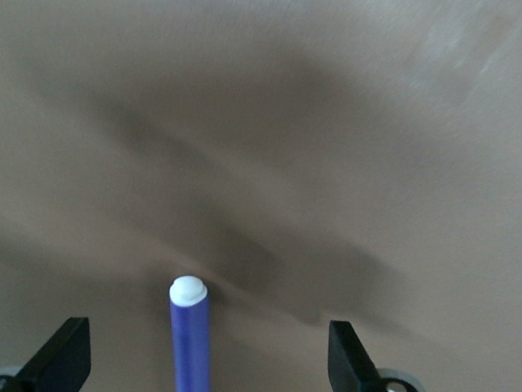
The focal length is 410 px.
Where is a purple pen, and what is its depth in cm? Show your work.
Pixel: (189, 301)
Edges: (173, 349), (209, 348)
Apparent size = sqrt((209 - 173)^2 + (349 - 348)^2) = 36 px
Real size ≈ 1.5 cm
Distance = focal length * real size / apparent size = 410 * 1.5 / 36 = 17.1 cm
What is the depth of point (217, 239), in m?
0.160
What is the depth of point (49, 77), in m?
0.143
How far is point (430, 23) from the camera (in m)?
0.125
